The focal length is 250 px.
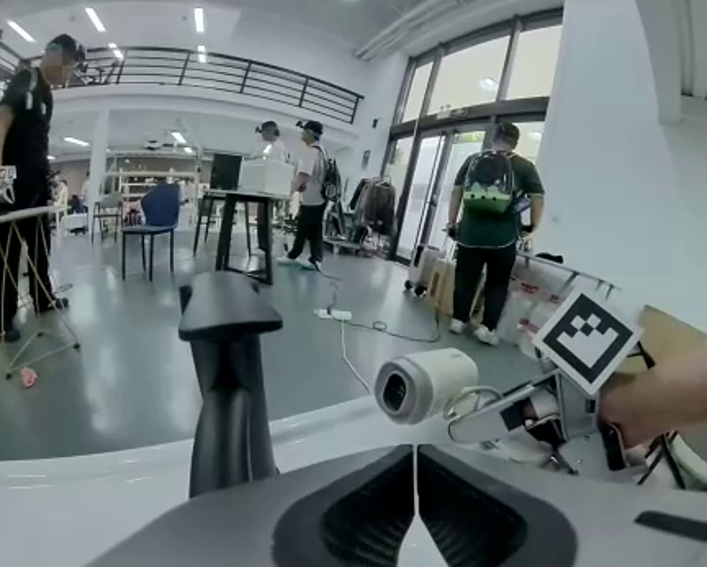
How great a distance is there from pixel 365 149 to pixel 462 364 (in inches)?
225.09

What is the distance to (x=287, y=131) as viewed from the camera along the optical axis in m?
5.032

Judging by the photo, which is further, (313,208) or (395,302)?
(313,208)

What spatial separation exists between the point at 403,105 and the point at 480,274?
457.1cm

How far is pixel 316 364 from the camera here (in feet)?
3.831

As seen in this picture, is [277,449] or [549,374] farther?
[277,449]

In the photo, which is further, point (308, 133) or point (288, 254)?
point (288, 254)

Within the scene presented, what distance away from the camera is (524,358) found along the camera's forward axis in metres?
1.521

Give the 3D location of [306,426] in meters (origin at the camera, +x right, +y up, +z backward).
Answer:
(-0.056, -0.150, -0.242)

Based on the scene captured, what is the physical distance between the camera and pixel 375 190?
14.241 ft

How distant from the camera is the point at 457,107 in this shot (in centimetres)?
333.4

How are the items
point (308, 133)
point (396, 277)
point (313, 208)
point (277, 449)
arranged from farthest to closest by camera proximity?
point (396, 277) → point (313, 208) → point (308, 133) → point (277, 449)

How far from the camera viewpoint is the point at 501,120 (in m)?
2.655

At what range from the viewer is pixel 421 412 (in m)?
0.203

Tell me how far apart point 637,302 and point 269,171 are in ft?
10.181

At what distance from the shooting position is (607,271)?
142.6cm

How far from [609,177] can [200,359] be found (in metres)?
2.777

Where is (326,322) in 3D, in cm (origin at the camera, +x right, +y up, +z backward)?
(-18.2, -25.1, -164.6)

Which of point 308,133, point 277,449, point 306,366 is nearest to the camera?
point 277,449

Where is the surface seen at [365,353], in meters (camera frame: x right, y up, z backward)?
(0.060, -0.381, -1.329)

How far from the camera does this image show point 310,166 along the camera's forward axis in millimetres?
2446

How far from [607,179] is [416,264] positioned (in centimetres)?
206.9

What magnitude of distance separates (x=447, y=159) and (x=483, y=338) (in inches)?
119.62
